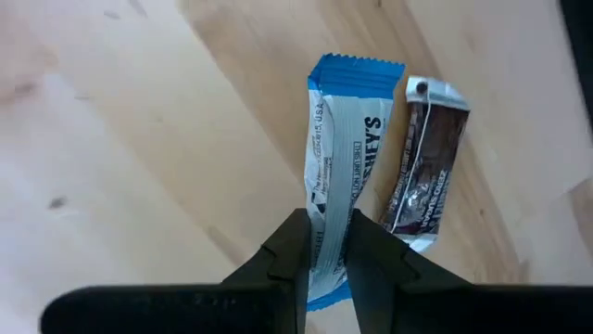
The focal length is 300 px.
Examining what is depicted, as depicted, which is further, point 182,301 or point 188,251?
point 188,251

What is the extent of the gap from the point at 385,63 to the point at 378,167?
55 mm

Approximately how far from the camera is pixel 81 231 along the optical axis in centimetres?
11.7

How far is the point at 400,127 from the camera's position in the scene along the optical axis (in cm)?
13.2

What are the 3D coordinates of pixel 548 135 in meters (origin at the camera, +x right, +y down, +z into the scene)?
(0.128, -0.017, 0.153)

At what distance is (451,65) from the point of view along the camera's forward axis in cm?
13.1

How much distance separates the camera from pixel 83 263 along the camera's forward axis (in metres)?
0.121

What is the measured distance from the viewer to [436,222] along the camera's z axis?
0.142 meters

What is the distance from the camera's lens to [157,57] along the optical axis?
0.107 metres

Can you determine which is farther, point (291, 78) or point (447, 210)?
point (447, 210)

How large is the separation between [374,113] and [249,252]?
0.272ft

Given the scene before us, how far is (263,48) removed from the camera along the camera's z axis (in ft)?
0.374

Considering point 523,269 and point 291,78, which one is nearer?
point 291,78

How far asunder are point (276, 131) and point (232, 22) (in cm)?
4.3

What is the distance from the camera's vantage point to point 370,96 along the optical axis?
0.091 metres

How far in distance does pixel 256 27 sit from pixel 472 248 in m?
0.154

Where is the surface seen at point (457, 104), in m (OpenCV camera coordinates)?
(0.068, -0.028, 0.127)

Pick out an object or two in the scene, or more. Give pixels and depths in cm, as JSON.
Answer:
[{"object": "blue-and-silver candy", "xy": [338, 159], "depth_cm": 8.9}, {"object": "dark brown candy", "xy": [422, 167], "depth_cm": 13.0}]
